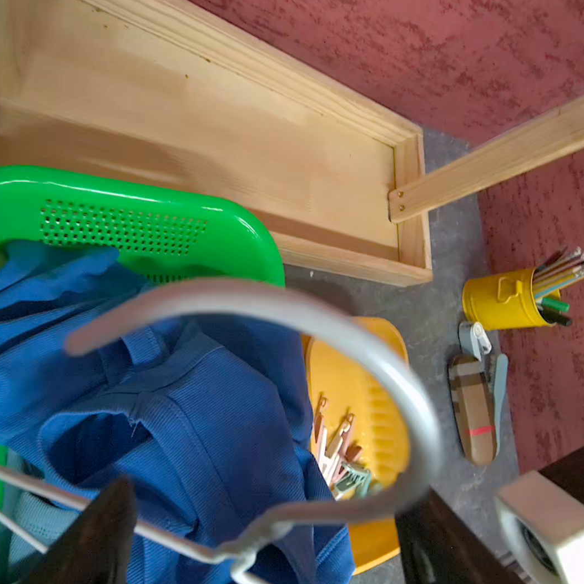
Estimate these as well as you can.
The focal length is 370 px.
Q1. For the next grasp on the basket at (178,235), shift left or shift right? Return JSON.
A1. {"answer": "left"}

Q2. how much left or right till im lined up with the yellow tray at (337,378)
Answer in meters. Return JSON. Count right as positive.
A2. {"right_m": 0.095}

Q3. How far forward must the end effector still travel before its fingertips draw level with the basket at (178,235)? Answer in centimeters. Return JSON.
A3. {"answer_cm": 27.1}

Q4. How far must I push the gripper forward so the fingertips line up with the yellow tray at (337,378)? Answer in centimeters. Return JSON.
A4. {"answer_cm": 32.2}

